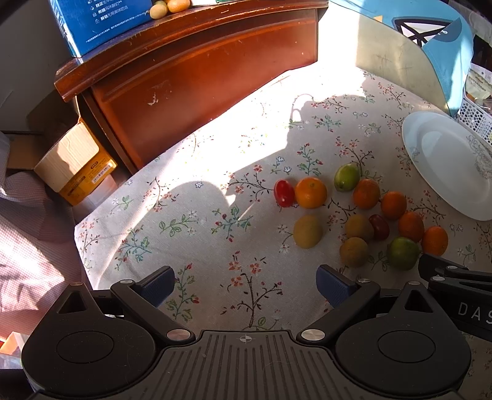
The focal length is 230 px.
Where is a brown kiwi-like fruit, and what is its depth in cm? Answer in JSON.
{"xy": [307, 231], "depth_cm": 19.6}
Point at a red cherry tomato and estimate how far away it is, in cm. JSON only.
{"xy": [283, 193], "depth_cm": 22.5}
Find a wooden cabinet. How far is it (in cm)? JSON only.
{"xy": [196, 71], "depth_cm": 26.7}
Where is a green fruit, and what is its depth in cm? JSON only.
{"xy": [347, 177], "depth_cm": 22.0}
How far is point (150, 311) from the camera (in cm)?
7.3
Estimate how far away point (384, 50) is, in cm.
29.9
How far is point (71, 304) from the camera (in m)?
0.070
